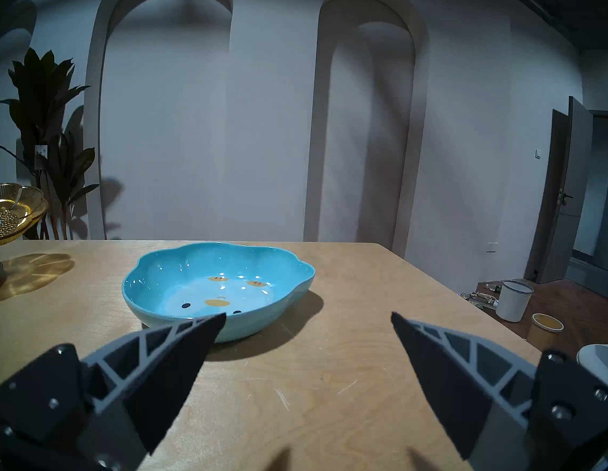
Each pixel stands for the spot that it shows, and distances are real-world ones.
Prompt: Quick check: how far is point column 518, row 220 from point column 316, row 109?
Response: 231 cm

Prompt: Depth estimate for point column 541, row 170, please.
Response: 232 cm

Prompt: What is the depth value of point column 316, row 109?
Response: 171 cm

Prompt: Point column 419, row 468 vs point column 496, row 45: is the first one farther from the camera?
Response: No

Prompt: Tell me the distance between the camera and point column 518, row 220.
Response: 238 cm

